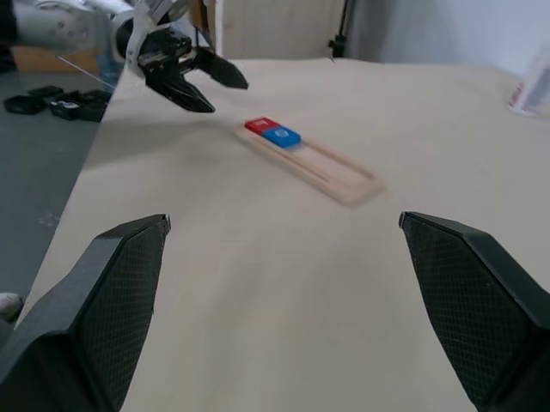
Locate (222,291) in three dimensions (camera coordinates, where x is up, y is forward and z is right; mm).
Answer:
(-53, 208, -30)

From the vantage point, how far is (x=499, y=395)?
2.46 inches

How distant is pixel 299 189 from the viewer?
313mm

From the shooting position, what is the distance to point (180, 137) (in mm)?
385

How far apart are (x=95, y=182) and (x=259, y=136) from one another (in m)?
0.173

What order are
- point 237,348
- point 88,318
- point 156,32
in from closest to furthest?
point 88,318
point 237,348
point 156,32

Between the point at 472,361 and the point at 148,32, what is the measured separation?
375mm

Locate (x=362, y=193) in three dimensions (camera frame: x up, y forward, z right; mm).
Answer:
(11, 310, 84)

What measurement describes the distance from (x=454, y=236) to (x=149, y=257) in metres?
0.074

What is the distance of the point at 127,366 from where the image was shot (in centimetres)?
7.0

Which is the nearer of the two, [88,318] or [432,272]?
[88,318]

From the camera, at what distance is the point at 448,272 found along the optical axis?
3.08 inches

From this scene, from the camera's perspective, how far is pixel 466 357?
0.235ft

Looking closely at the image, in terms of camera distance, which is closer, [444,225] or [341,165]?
[444,225]

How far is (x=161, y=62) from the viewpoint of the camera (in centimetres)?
34.5

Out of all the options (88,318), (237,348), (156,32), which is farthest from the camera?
(156,32)

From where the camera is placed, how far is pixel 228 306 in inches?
7.82

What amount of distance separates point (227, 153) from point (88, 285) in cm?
30.7

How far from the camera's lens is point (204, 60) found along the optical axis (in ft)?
1.264

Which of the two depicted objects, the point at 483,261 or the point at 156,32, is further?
the point at 156,32

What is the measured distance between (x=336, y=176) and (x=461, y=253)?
0.262 metres

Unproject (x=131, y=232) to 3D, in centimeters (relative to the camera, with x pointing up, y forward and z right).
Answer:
(-0.6, 8.0, -3.3)

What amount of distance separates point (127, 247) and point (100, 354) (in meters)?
0.022
